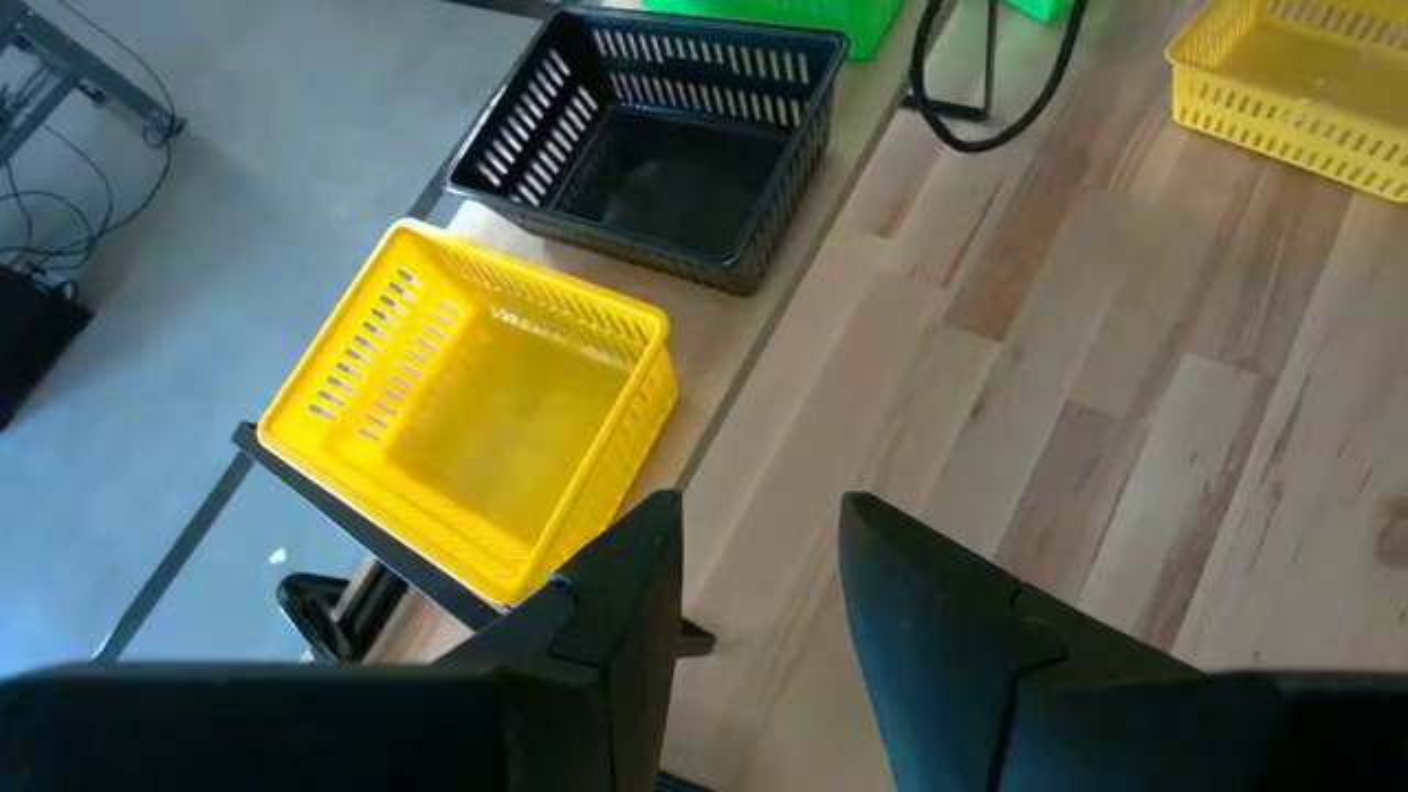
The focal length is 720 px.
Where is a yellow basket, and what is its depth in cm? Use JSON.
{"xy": [471, 405], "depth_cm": 34.5}
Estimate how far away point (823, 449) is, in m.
0.430
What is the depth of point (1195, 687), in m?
0.041
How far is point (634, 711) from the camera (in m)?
0.066
